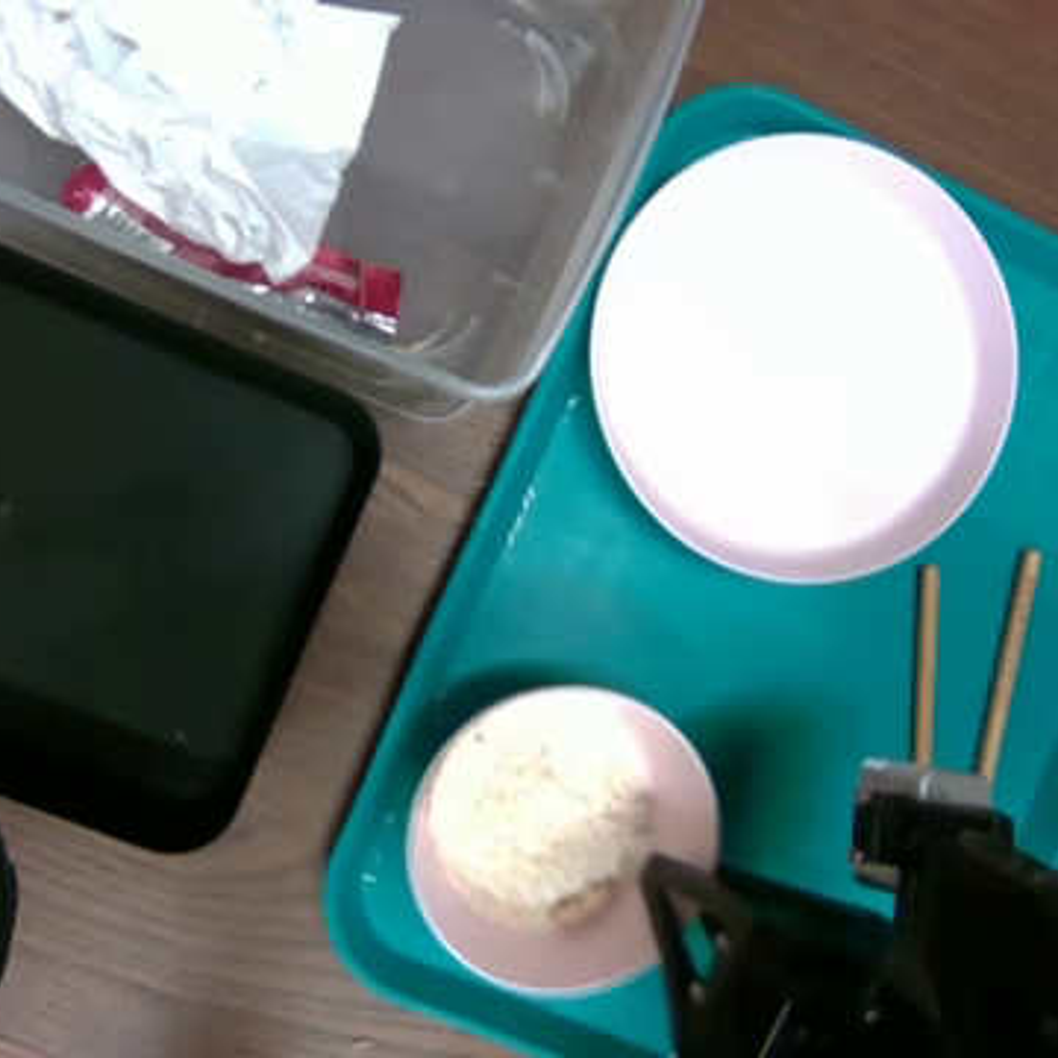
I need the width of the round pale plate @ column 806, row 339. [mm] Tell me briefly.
I'd say 183 millimetres.
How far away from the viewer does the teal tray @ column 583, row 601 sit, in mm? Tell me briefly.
About 408 millimetres.
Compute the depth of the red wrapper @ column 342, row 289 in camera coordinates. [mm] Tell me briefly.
About 352 millimetres from the camera.
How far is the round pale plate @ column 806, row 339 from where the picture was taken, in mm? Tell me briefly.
414 millimetres from the camera.
